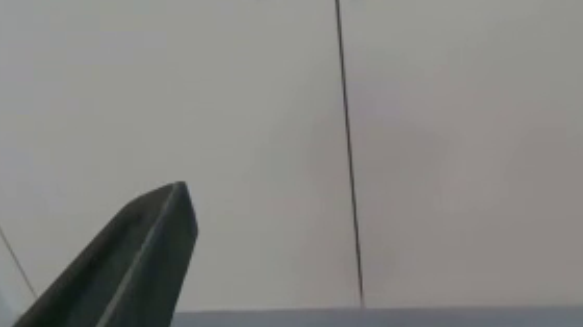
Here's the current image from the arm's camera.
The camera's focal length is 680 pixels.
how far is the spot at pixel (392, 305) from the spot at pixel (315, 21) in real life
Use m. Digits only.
0.395
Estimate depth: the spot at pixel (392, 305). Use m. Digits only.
0.848
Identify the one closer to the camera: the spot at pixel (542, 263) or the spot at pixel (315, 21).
spot at pixel (315, 21)
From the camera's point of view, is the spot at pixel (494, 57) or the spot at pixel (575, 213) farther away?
spot at pixel (575, 213)
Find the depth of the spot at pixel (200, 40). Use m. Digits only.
0.647
